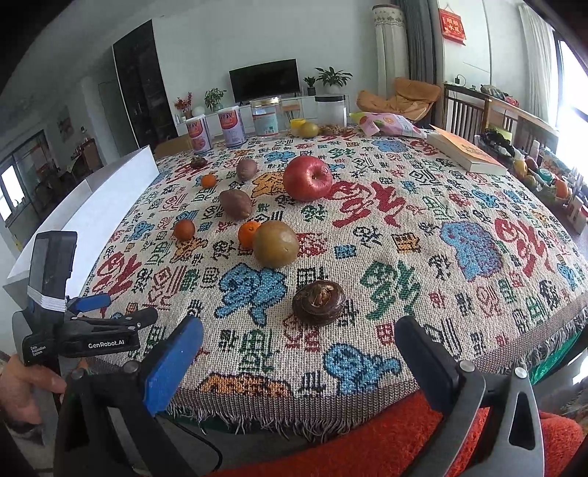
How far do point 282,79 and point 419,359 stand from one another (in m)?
3.17

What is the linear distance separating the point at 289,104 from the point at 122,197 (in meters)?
2.71

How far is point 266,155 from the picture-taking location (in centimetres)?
49.9

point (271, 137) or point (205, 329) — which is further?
point (271, 137)

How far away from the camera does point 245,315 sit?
8.04 inches

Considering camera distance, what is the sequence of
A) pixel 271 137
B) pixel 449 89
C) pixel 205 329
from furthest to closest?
1. pixel 449 89
2. pixel 271 137
3. pixel 205 329

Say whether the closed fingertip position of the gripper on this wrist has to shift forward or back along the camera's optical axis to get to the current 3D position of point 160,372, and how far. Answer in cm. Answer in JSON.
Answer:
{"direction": "back", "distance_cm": 6.5}

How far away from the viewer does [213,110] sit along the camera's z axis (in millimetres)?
2529

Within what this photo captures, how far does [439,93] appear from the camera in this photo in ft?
4.92

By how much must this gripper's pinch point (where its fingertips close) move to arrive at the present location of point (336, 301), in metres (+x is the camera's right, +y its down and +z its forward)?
(0.031, 0.003, 0.054)

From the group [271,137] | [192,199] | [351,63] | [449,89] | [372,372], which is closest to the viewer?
[372,372]

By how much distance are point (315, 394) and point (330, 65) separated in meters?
3.22

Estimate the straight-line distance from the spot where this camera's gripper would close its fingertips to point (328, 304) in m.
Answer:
0.06

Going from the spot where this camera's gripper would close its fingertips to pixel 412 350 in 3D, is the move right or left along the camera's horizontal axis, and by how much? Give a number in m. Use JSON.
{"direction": "right", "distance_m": 0.050}

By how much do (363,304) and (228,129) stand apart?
60.4 cm

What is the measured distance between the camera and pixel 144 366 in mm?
63

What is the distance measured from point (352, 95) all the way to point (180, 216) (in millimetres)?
2978

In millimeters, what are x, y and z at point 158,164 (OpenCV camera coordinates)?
(-496, -319, 655)

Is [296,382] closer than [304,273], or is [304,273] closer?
[296,382]

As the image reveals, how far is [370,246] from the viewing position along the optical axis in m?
0.25

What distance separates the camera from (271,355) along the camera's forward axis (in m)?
0.17

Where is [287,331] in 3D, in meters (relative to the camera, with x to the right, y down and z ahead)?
(-0.008, 0.068, 0.189)

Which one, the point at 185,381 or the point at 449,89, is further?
the point at 449,89

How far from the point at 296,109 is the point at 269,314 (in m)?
2.77

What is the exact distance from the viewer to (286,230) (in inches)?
9.00

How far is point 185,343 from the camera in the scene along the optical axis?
0.293 feet

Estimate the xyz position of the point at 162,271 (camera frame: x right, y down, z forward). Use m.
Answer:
(-0.178, 0.024, 0.261)
